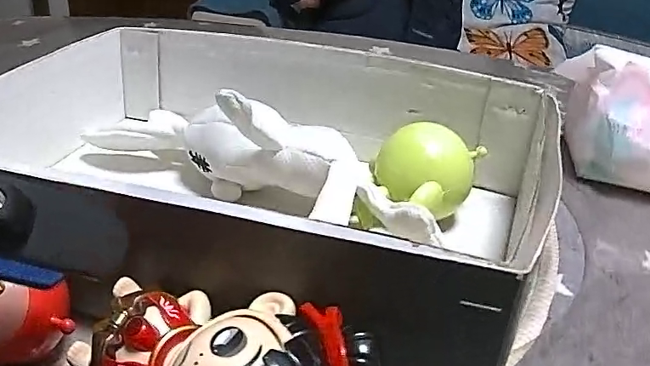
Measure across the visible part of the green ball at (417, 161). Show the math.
Real span ≈ 4.8 cm
Opposite edges: (382, 146), (473, 186)
Apparent span = √((473 - 382)² + (186 - 146)²) = 99 px
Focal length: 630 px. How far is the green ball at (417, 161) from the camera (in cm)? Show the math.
Depth = focal length × real span / apparent span = 630 × 4.8 / 99 = 30.5 cm
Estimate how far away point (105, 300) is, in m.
0.25
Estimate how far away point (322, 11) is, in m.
1.31
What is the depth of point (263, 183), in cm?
31.3
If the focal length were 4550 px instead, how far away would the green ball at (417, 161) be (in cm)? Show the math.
Depth = focal length × real span / apparent span = 4550 × 4.8 / 99 = 220.6 cm
